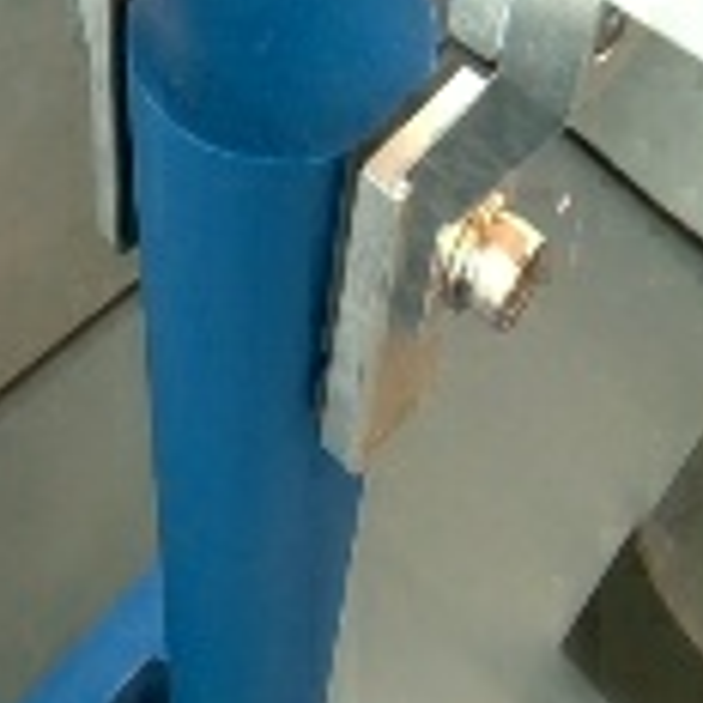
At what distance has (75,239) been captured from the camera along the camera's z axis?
0.476m

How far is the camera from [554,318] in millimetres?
559

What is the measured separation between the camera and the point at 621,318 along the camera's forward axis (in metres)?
0.568

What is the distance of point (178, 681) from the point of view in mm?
210

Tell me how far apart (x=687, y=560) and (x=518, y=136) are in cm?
39.8

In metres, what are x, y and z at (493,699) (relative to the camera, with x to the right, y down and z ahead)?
(0.063, 0.116, 0.427)

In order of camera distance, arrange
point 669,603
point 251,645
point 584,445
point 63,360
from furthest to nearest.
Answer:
point 584,445 → point 63,360 → point 669,603 → point 251,645

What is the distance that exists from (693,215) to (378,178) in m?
0.537

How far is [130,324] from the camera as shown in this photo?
1.623 feet

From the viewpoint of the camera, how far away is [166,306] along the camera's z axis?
0.452ft

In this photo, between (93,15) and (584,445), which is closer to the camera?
(93,15)

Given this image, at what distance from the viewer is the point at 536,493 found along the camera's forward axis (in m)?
0.491

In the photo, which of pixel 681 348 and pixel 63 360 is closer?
pixel 63 360

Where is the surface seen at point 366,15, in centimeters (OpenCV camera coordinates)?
(0.1, -3.4, 13.5)

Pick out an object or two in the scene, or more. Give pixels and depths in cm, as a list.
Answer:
- tall blue cylinder (245,433): 14.6 cm

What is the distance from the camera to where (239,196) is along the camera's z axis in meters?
0.120

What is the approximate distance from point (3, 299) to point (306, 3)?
13.96 inches
